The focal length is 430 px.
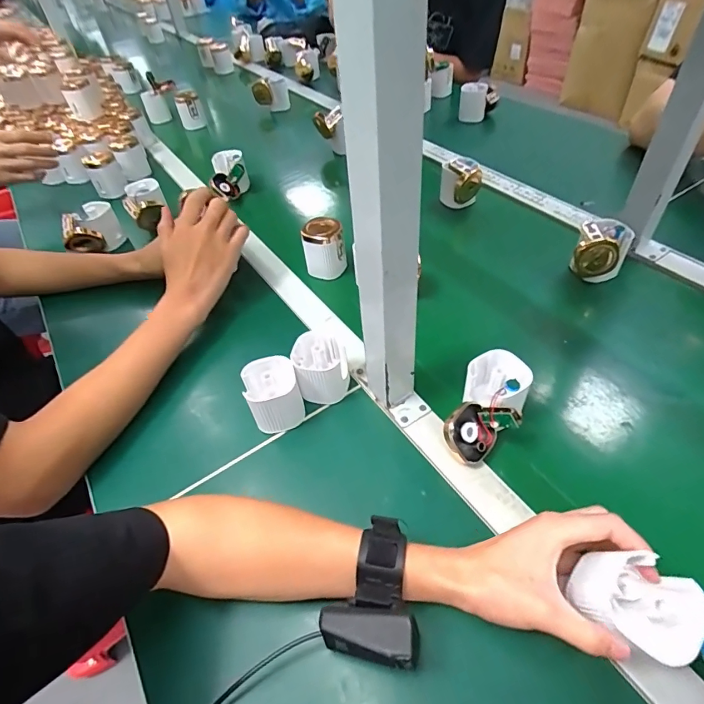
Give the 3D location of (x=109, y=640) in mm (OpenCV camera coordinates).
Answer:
(-520, 619, 934)

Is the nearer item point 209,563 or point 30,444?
point 209,563

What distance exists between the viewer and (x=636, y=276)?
60.2 centimetres

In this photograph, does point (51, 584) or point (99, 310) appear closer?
point (51, 584)

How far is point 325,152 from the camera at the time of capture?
0.939 meters

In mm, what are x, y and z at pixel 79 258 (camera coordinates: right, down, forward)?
(-417, -143, 664)

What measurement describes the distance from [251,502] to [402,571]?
132mm

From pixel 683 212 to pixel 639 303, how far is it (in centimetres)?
23.9

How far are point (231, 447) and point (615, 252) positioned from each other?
1.772 feet

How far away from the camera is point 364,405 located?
1.610 feet

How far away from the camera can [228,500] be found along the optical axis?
1.174 ft

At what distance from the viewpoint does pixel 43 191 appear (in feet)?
3.314

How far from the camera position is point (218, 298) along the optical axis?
0.585 meters

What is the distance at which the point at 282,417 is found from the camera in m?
0.454

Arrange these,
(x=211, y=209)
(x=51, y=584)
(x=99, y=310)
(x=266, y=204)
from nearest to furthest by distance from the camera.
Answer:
(x=51, y=584)
(x=211, y=209)
(x=99, y=310)
(x=266, y=204)

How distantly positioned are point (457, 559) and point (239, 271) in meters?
0.492

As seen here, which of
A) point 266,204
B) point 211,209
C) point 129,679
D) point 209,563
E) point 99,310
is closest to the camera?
point 209,563

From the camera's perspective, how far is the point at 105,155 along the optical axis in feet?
2.870

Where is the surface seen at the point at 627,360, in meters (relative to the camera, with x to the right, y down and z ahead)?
(0.402, 0.012, 0.634)

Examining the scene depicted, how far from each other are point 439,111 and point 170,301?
2.861ft

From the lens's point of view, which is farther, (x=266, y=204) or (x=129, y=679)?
(x=129, y=679)

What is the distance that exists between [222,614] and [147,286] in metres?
0.507

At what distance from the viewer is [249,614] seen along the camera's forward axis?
0.357m
